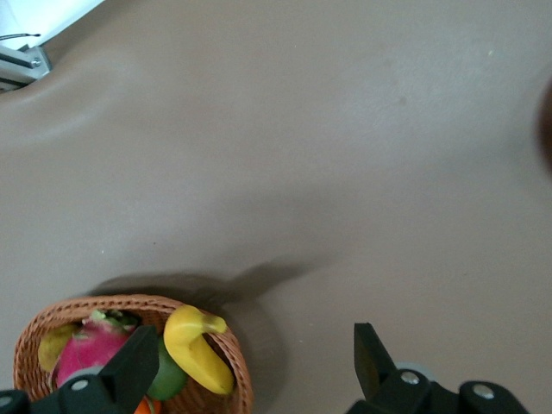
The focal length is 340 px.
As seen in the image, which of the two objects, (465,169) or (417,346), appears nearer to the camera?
(465,169)

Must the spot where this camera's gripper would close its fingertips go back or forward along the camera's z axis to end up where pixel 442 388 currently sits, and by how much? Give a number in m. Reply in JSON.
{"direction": "back", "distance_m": 0.057}

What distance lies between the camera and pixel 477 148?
0.389 metres

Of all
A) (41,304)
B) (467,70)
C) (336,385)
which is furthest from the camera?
(41,304)

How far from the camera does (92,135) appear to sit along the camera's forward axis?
45.6cm

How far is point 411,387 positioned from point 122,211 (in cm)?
45.5

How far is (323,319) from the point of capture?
1.481 feet

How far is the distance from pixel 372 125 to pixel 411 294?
0.220 m

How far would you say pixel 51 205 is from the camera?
484mm

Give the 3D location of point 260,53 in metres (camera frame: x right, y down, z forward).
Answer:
(-0.021, -0.190, 0.408)

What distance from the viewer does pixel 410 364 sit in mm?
442

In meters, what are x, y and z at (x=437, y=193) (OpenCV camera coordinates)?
(0.194, -0.018, 0.403)

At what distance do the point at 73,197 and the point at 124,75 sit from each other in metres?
0.189

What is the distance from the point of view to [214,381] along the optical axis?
429 mm

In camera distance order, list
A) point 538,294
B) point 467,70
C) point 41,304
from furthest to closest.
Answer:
point 41,304, point 538,294, point 467,70

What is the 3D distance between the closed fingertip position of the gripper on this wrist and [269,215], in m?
0.280

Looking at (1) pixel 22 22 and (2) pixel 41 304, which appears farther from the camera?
(2) pixel 41 304

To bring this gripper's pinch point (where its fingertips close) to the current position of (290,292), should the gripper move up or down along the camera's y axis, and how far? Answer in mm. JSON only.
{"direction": "down", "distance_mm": 54}

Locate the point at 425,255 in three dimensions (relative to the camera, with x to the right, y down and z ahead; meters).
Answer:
(0.185, 0.059, 0.417)

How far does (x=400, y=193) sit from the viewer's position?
410mm

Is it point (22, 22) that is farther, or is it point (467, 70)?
point (22, 22)

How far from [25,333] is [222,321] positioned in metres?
0.303

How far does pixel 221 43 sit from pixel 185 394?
484mm

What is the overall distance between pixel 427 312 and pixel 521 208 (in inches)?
6.66

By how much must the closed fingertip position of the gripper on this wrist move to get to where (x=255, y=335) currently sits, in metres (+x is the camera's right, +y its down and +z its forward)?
(-0.021, 0.119, 0.306)

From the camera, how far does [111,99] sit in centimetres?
44.4

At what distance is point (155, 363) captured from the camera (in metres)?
0.145
